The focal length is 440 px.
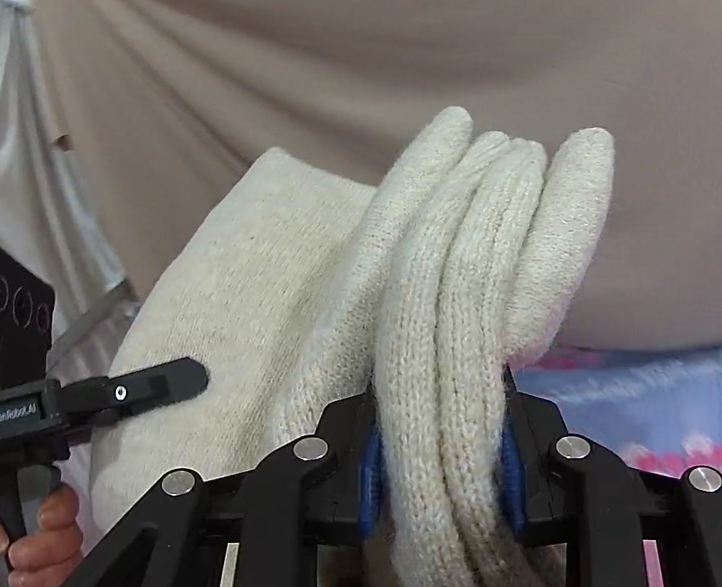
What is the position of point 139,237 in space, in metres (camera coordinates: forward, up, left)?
(0.752, 0.095, 0.424)

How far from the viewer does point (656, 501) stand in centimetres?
6.3

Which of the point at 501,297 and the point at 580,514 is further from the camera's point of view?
the point at 501,297

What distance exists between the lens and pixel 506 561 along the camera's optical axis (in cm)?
7.7

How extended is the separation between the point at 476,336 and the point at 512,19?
36.3 centimetres

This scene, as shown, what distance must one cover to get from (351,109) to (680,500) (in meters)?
0.465

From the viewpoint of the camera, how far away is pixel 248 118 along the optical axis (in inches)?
19.96

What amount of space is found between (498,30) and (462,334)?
14.29 inches

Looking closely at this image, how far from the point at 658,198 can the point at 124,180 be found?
0.805 metres

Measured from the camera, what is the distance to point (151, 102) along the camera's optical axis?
1.820 ft

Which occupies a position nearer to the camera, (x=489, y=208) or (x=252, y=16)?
(x=489, y=208)

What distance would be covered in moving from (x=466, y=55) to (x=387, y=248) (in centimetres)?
33.0

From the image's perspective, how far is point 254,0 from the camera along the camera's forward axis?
40.0cm

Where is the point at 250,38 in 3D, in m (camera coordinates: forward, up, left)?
(0.439, 0.290, 0.141)

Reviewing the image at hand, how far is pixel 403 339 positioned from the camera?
10.5 cm

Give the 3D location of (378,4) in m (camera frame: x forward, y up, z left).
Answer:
(0.358, 0.277, -0.006)

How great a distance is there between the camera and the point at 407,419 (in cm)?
9.5

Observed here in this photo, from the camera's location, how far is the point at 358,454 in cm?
8.9

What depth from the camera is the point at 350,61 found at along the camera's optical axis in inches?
16.37

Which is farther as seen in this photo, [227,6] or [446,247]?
[227,6]

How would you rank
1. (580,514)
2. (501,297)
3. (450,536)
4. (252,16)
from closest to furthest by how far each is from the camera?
(580,514) → (450,536) → (501,297) → (252,16)

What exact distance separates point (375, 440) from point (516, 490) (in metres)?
0.033

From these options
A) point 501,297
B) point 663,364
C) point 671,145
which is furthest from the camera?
point 663,364
